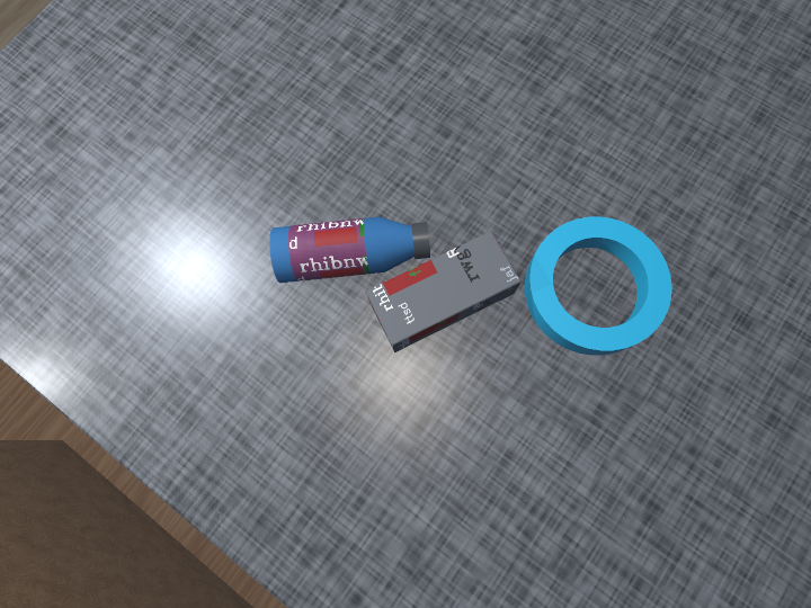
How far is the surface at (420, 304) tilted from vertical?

around 90 degrees

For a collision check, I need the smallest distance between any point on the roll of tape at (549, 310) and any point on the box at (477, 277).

around 9 mm

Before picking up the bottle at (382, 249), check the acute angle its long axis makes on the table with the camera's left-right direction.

around 6 degrees

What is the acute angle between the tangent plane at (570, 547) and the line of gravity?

around 90 degrees

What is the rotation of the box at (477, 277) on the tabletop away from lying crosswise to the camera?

around 26 degrees

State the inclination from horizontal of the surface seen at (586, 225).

around 0 degrees

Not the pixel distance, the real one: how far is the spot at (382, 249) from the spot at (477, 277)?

around 78 mm

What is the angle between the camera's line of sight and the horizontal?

around 76 degrees

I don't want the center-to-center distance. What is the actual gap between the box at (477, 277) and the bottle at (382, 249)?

around 6 mm

